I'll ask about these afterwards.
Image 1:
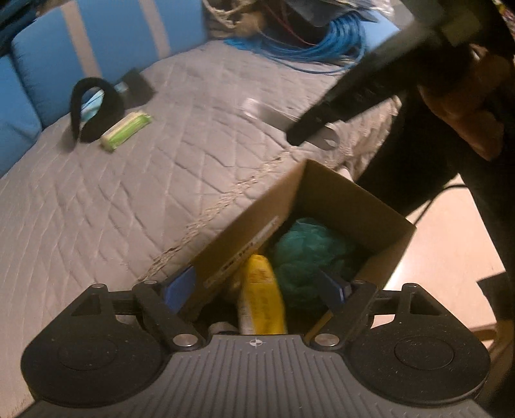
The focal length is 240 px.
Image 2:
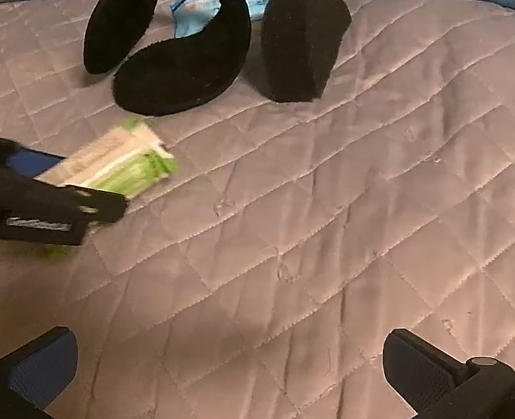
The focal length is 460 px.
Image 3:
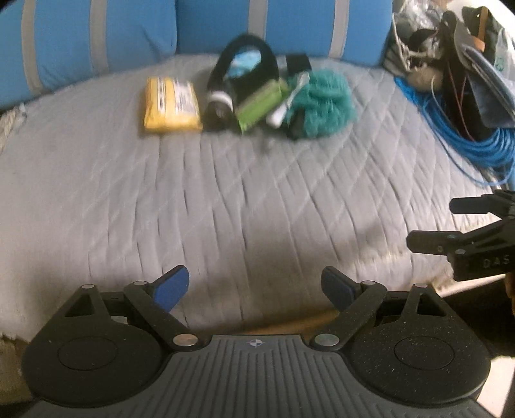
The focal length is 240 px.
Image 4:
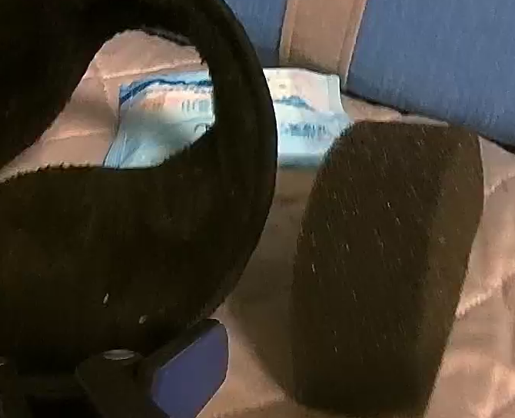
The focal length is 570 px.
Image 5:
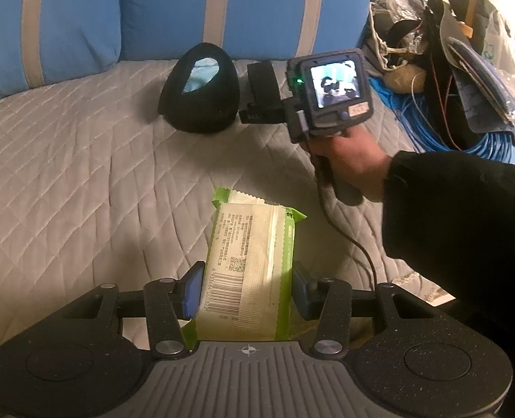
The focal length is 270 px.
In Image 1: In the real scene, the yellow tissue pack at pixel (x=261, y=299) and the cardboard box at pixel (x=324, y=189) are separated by 16 centimetres, point to point.
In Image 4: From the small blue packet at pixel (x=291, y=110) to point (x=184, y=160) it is 8 centimetres.
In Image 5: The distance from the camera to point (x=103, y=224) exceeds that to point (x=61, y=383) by 24 centimetres.
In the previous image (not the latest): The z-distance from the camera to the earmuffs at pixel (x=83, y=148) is 27 centimetres.
